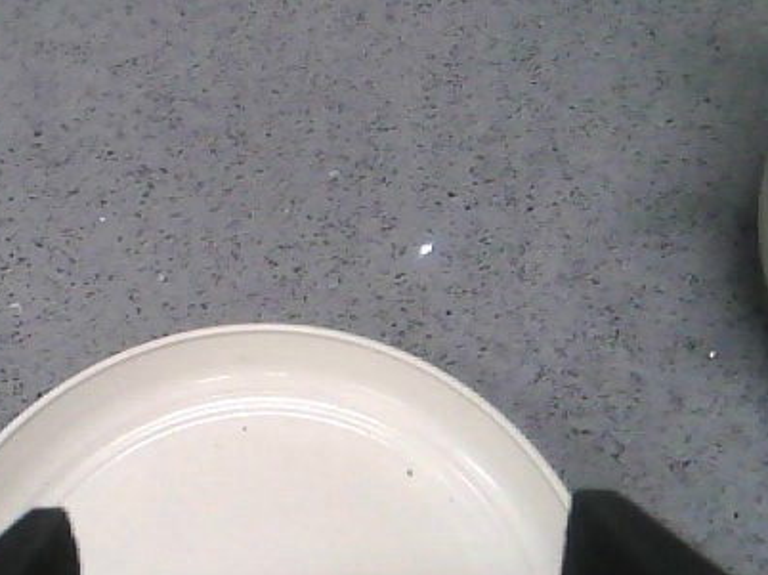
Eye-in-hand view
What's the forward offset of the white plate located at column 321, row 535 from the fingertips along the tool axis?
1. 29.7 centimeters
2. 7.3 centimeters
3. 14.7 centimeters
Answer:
3
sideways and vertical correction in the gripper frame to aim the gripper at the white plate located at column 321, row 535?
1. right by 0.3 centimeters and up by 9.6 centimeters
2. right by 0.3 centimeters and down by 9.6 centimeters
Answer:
2
